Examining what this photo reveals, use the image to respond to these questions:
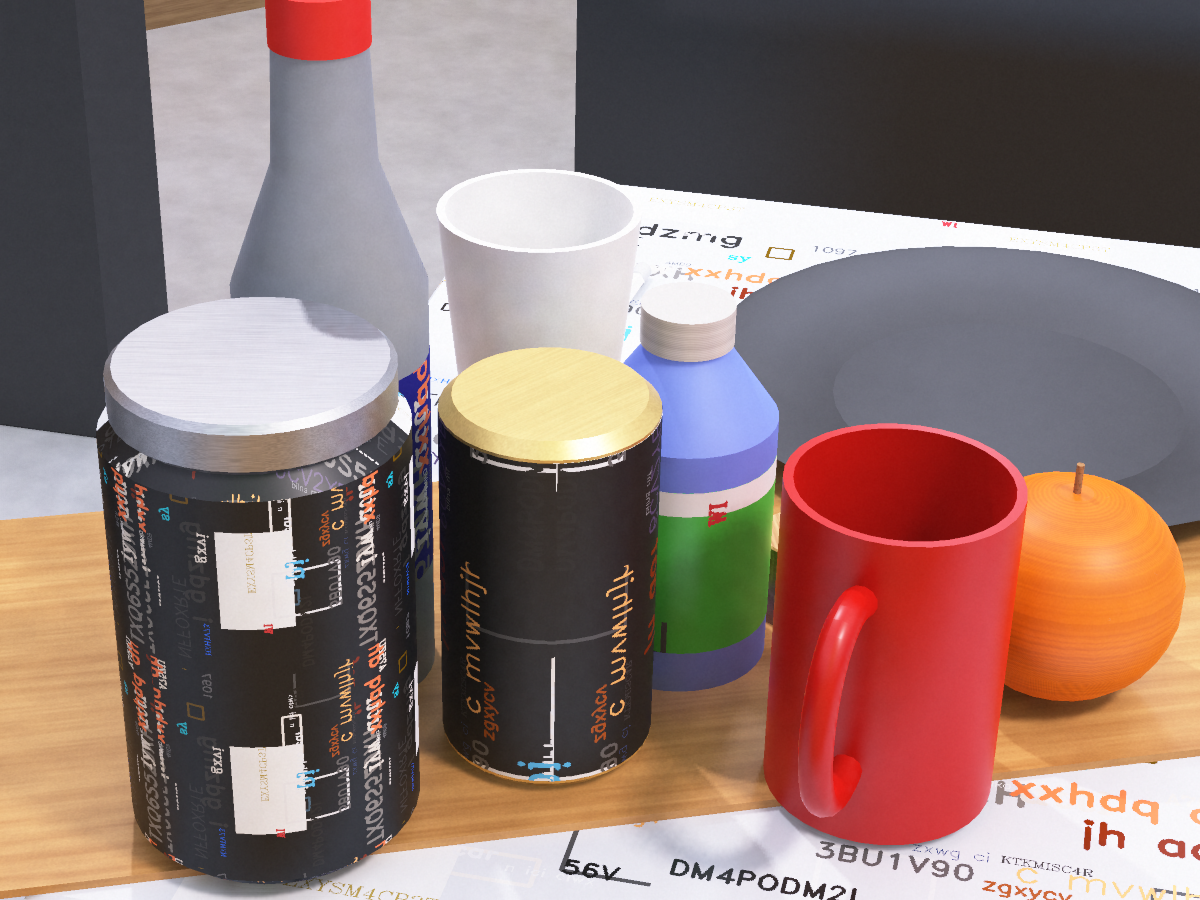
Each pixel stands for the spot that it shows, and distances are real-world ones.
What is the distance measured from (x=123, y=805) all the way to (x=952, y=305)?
17.70 inches

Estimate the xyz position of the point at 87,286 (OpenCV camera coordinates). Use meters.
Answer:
(-0.492, -0.157, 2.258)

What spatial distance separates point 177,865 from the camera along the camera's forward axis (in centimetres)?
68.8

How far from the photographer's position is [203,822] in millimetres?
666

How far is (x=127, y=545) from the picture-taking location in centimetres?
63.4

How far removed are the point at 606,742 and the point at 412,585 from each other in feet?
0.294

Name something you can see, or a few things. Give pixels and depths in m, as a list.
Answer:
- jar (263, 585): 0.624 m
- bottle (707, 488): 0.732 m

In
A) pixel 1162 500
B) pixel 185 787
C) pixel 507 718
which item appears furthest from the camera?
pixel 1162 500

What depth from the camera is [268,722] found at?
25.44 inches

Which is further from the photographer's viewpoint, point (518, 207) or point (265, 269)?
point (518, 207)

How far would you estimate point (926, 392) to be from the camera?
0.944 m

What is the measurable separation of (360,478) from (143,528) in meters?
0.059

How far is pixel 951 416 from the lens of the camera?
0.927 meters

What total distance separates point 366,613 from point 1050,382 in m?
0.402

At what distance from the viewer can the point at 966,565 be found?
65.7 centimetres

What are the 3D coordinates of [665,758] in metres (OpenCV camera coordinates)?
(0.021, 0.097, 0.738)

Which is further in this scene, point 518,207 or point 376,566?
point 518,207

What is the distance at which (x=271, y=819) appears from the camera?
2.174ft
